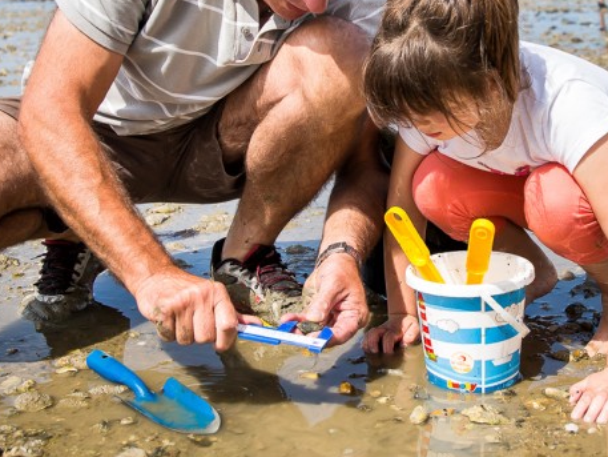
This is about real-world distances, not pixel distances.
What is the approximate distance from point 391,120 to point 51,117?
101 centimetres

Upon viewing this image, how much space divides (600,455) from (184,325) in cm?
114

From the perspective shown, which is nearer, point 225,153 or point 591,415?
point 591,415

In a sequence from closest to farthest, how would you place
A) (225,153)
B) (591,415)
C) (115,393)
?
(591,415) → (115,393) → (225,153)

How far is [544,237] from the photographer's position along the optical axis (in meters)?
2.70

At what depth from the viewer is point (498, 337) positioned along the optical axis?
2.47m

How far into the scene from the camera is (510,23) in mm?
2361

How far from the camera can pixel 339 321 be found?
2720 millimetres

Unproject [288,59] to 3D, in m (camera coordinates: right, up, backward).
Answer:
(-0.05, 0.60, -3.04)

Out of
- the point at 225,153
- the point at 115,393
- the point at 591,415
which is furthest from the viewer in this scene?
the point at 225,153

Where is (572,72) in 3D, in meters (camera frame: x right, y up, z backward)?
(0.83, 0.48, -2.53)

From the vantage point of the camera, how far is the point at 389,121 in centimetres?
262

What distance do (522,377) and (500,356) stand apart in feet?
0.72

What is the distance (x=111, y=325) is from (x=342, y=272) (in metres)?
0.94

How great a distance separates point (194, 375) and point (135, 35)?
1.11 meters

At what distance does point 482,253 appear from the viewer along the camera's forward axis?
2427 millimetres

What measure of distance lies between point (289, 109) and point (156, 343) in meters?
0.91

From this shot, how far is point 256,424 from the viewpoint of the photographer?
97.0 inches

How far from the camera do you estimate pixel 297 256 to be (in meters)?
3.96

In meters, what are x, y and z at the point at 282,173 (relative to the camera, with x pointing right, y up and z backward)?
(-0.07, 0.20, -3.15)

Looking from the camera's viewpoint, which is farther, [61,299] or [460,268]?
[61,299]

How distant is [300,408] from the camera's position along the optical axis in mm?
2554
